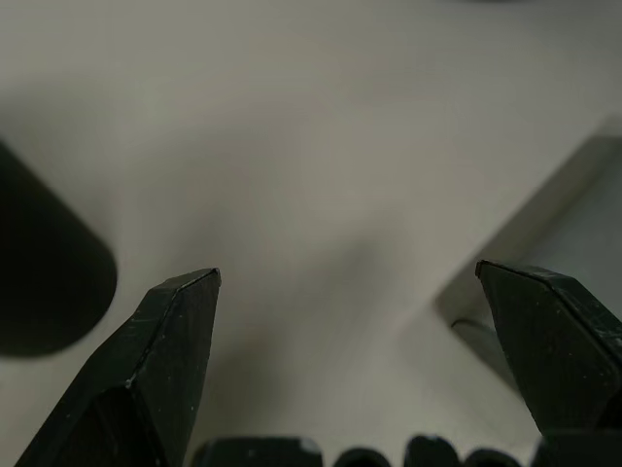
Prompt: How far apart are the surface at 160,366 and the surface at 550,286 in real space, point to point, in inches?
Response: Straight line: 2.9 in.

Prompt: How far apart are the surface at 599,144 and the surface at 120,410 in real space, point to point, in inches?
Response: Straight line: 9.3 in.

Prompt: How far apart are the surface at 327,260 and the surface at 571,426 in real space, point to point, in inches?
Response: Straight line: 4.3 in.

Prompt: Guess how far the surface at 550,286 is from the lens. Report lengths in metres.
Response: Depth: 0.075 m.

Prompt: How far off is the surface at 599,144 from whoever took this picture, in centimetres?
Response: 19.4 cm.

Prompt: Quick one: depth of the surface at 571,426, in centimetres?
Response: It's about 6.8 cm away.

